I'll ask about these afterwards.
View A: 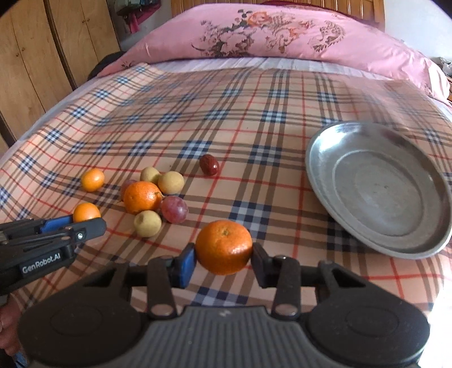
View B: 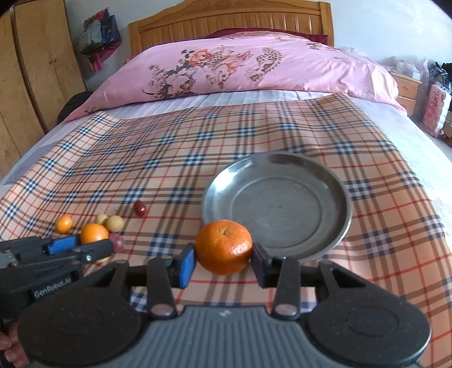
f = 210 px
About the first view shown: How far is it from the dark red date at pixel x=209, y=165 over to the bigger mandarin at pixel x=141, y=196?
0.087 m
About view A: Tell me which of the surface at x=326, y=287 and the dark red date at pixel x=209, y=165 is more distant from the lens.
The dark red date at pixel x=209, y=165
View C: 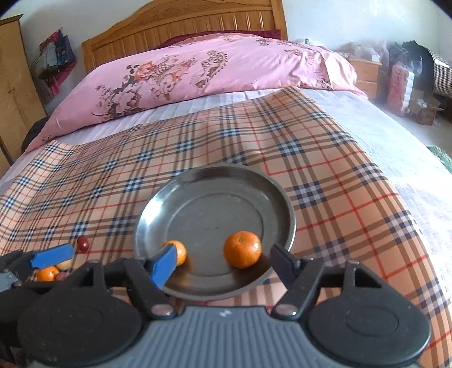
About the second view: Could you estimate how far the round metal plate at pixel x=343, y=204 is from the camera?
0.263 m
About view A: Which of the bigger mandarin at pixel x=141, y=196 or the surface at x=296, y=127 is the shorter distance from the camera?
The bigger mandarin at pixel x=141, y=196
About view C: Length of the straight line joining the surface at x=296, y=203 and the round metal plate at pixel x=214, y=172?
0.134 m
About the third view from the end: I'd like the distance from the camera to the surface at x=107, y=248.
0.206 m
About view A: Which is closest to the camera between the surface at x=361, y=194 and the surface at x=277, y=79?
The surface at x=361, y=194
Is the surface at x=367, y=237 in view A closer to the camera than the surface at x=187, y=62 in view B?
Yes
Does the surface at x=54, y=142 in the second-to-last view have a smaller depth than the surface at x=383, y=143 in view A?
No
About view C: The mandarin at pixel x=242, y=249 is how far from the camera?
0.223 m
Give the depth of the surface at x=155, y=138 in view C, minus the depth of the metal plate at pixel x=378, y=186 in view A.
0.281 m
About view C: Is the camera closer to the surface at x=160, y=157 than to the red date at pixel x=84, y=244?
No
